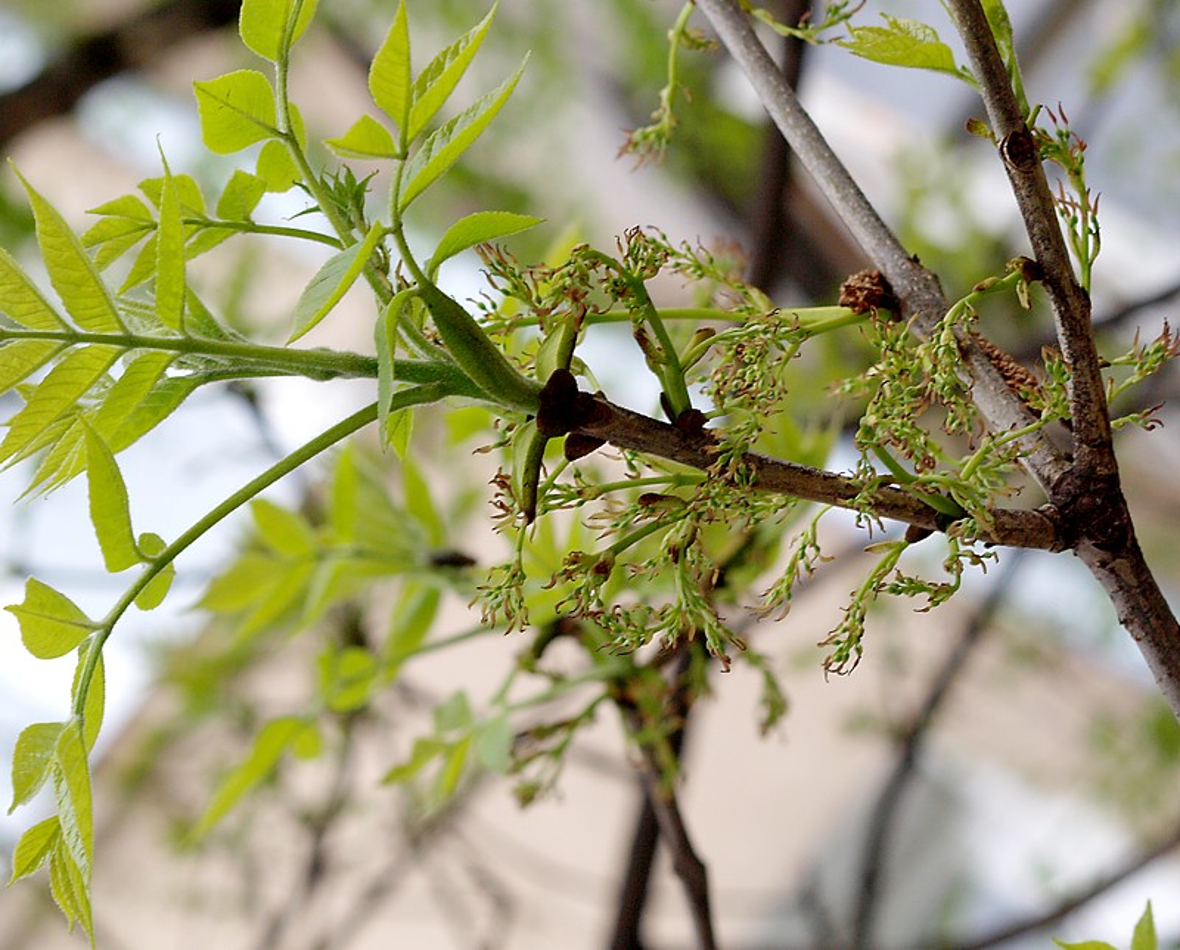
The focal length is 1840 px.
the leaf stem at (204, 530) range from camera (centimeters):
26.2
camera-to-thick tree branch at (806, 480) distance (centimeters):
27.0
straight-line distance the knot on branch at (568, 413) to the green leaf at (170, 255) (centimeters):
5.9
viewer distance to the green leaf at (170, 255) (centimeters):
25.4
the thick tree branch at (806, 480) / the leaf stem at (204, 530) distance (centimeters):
8.7
